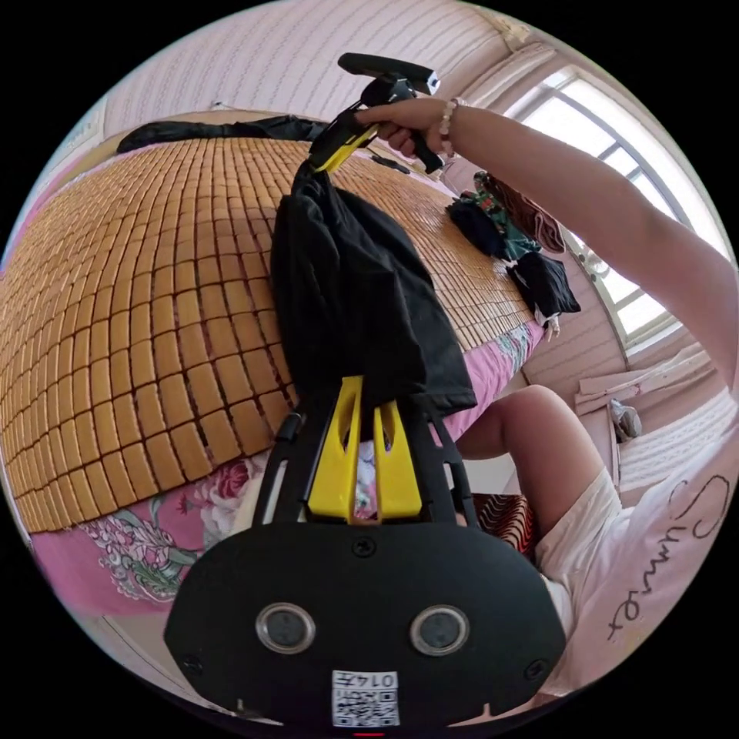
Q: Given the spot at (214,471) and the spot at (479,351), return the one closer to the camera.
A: It's the spot at (214,471).
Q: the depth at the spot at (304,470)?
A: The camera is 0.070 meters from the spot at (304,470).
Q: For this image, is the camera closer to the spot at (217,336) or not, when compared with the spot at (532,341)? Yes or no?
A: Yes.
